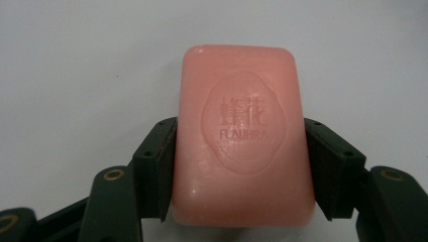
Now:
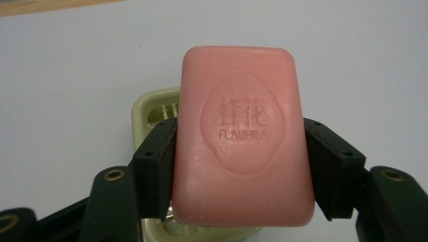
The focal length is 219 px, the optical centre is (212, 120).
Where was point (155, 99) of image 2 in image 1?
out of view
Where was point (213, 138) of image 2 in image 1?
moved
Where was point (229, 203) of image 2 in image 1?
moved
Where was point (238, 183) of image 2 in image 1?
moved
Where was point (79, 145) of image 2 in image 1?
out of view
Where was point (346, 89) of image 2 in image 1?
[23, 47]
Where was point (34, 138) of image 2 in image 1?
out of view
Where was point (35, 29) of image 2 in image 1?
out of view
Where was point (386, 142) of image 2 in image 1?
[72, 129]
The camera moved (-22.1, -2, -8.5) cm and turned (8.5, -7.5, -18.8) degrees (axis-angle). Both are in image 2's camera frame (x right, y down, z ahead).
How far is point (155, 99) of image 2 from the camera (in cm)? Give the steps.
In image 1: out of view, so can't triangulate
Estimated depth ≈ 17.9 cm
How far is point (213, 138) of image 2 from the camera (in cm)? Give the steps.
In image 1: it moved, so can't triangulate
Estimated depth ≈ 7.1 cm
